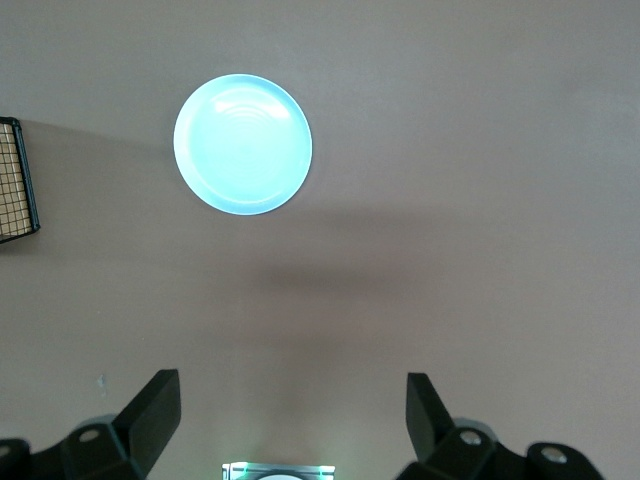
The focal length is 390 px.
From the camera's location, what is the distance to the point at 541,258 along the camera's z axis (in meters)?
0.59

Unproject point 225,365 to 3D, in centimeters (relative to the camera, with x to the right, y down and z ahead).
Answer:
(-15.7, 20.1, 62.5)

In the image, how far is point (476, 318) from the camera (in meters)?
0.61

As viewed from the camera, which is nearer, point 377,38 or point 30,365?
point 377,38

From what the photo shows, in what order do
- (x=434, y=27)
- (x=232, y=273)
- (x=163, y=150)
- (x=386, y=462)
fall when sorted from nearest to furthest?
(x=434, y=27) < (x=163, y=150) < (x=232, y=273) < (x=386, y=462)

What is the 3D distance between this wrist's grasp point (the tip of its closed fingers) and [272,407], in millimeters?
536

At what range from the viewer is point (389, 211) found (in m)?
0.57

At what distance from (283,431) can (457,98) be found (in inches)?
23.40

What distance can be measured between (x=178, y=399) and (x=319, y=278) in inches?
17.25

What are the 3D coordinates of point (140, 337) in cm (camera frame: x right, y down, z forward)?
(-28.8, 15.2, 61.0)

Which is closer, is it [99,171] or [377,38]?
[377,38]

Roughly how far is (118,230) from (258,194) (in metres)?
0.21

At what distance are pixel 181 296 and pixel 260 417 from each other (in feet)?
0.81

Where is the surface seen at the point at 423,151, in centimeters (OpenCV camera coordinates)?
(14.2, -12.7, 54.5)

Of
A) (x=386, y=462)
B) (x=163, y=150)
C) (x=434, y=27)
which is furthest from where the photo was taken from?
(x=386, y=462)

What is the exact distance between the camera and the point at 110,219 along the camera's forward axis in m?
0.56

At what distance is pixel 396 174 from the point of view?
0.55 meters

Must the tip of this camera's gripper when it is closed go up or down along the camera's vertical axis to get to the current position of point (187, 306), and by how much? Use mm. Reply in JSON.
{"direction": "down", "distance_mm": 41}

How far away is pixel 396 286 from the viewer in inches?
23.46

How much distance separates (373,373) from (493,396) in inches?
8.33

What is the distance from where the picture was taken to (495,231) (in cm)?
57.7

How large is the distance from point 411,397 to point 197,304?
51.1 cm

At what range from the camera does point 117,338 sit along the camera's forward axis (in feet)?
2.00

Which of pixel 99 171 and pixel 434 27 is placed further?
pixel 99 171

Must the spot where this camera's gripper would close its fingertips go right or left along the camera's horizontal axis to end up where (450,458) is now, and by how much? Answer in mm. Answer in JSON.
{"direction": "right", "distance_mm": 43}

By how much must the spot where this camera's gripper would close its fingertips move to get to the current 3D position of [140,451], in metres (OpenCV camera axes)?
(-0.045, 0.005, -0.047)

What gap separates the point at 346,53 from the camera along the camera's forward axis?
1.675 ft
